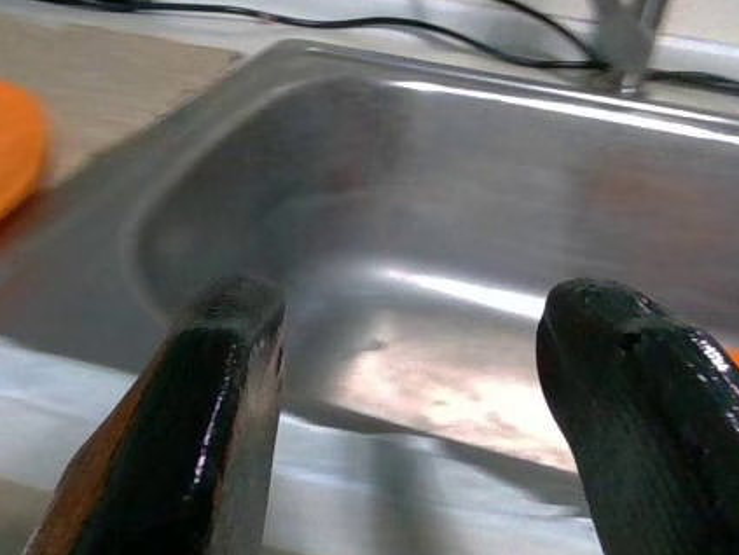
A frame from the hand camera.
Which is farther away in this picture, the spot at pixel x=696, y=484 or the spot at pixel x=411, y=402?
The spot at pixel x=411, y=402.

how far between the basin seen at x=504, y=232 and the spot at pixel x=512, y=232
Approx. 0.007 m.

